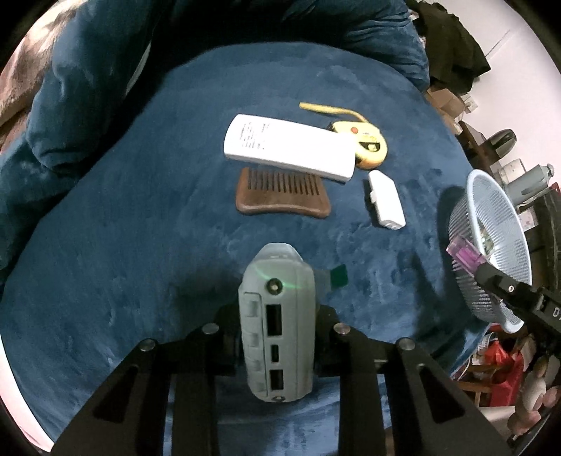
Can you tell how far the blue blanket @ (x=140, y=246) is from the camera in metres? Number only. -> 0.167
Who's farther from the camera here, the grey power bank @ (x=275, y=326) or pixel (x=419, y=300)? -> pixel (x=419, y=300)
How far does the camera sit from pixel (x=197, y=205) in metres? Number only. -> 0.191
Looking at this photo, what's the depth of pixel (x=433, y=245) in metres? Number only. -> 0.235
